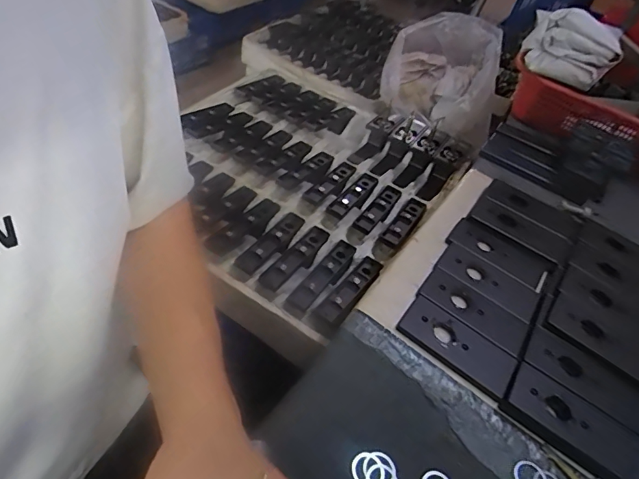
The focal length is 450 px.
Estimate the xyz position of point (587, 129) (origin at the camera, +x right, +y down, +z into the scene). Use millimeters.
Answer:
(403, -168, 703)

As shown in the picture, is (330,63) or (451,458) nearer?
(451,458)

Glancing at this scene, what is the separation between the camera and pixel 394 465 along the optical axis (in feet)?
1.176

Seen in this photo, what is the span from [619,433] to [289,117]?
2.339ft

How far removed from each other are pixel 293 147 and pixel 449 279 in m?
0.464

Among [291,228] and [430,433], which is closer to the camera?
[430,433]

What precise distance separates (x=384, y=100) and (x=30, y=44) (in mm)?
1089

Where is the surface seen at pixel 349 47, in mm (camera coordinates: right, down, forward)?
(99, -659, 1510)

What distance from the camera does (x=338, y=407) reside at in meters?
0.397

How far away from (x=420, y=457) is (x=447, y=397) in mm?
61

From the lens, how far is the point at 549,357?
441 millimetres

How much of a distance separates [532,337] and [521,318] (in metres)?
0.026

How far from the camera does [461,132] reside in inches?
44.87

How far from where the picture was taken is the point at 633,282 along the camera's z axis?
1.706ft

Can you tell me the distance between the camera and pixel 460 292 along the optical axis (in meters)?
0.481

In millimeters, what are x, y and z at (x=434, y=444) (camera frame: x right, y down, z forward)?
(92, 166, 380)

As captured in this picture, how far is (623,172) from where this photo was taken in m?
0.624

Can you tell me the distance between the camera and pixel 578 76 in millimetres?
658

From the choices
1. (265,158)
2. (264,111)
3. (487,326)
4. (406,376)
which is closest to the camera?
(406,376)

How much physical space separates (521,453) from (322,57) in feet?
4.300

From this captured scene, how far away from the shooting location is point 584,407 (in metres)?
0.412

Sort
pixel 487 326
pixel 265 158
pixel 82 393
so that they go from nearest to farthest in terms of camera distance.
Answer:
pixel 82 393, pixel 487 326, pixel 265 158

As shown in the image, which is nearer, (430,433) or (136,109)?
(136,109)
